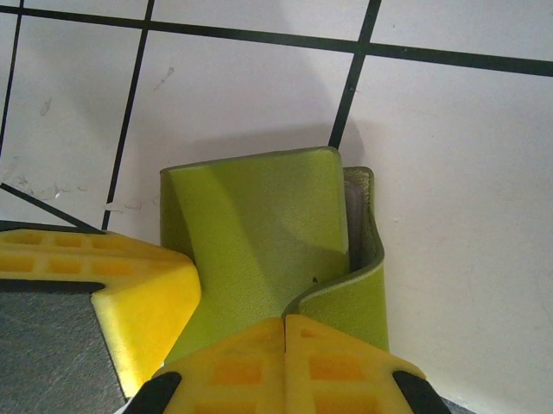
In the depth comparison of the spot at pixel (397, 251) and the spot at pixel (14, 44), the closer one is the spot at pixel (397, 251).
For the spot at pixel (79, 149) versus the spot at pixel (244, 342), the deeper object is the spot at pixel (79, 149).
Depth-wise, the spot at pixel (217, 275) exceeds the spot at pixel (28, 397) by 34 millimeters.
